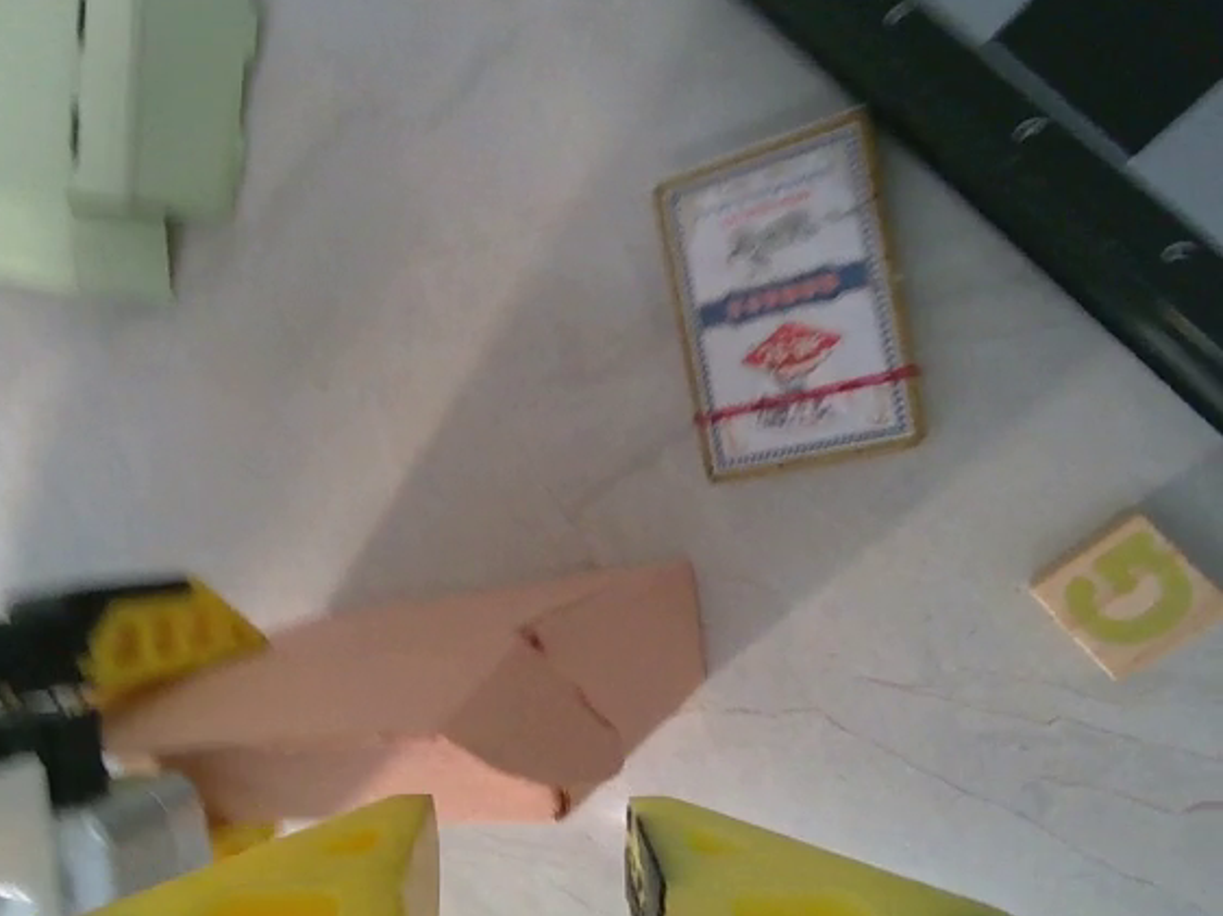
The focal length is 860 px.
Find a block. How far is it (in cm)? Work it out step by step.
Pixel: (1128, 597)
Edge pixels: (1081, 645), (1176, 550)
Apparent size = √((1176 - 1081)² + (645 - 550)²) = 134 px
Physical size ≈ 3.0 cm
Depth = focal length · physical size / apparent size = 860 · 3.0 / 134 = 19.3 cm
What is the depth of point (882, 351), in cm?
21.9
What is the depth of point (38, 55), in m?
0.36
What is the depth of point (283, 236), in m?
0.34
